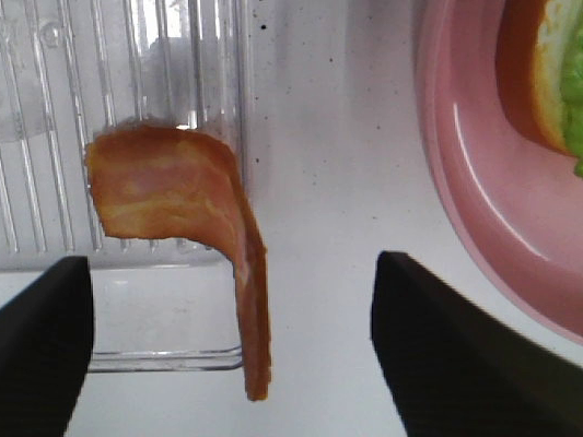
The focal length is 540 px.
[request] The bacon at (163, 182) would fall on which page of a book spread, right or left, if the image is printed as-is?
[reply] Left.
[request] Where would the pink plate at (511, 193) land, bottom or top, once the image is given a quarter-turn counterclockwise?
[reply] Top.
